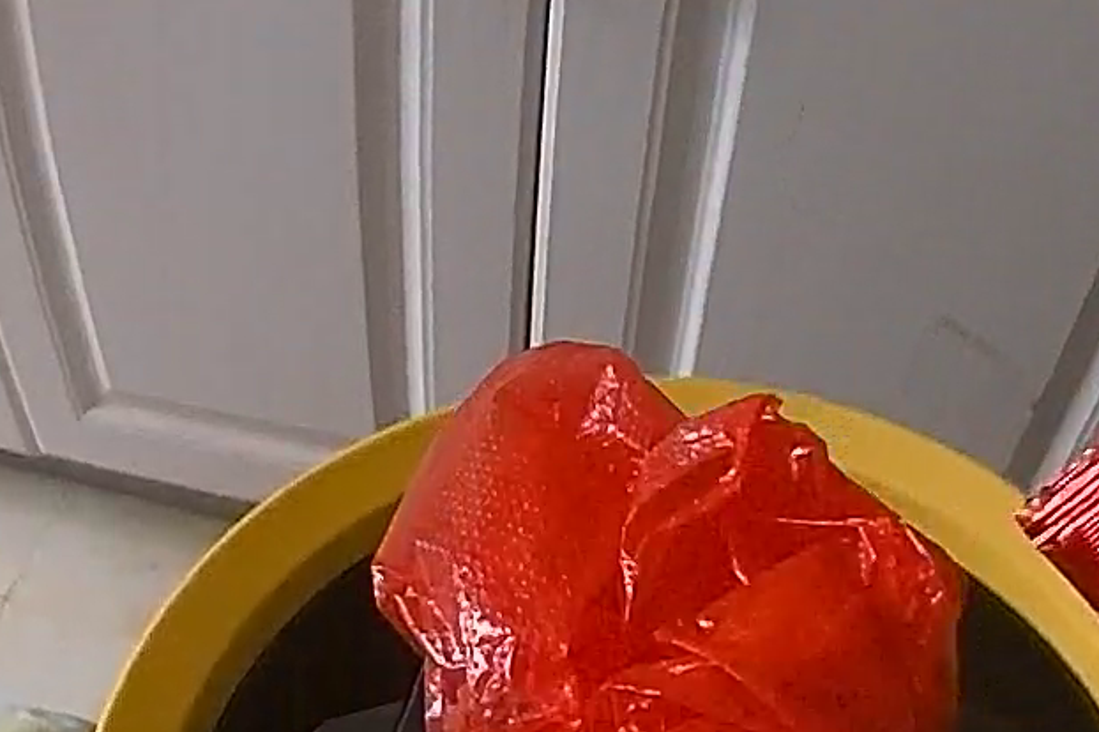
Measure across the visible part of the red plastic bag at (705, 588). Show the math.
Real size ≈ 5.3 cm
Edge pixels: (377, 596), (955, 583)
Apparent size = √((955 - 377)² + (596 - 583)²) = 578 px
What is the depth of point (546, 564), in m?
0.091
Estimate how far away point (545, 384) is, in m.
0.107
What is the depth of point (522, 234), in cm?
57.7
